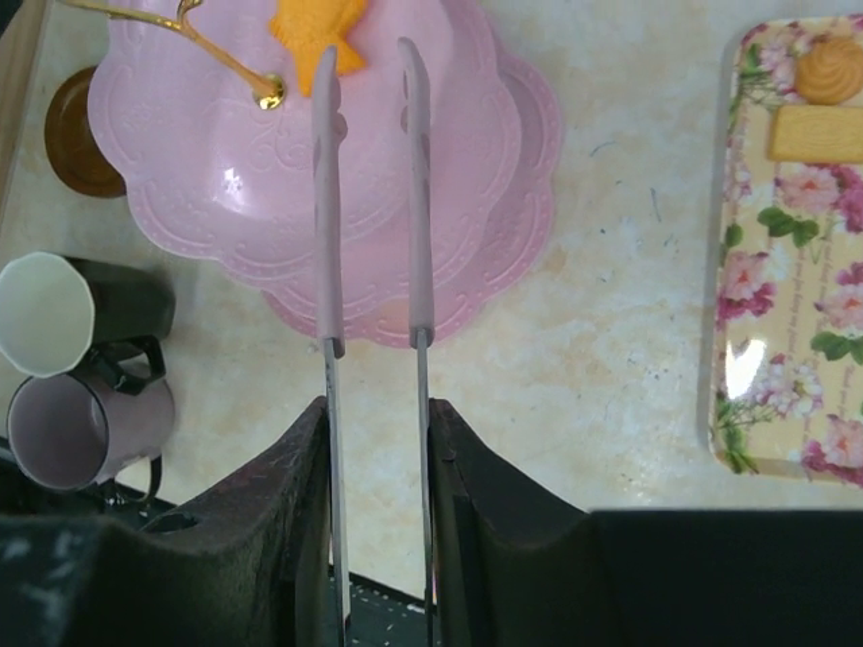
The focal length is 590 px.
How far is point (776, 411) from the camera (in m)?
0.387
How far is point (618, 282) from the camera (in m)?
0.410
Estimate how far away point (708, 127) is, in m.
0.393
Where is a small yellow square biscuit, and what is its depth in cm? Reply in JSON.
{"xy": [823, 134], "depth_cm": 36.7}
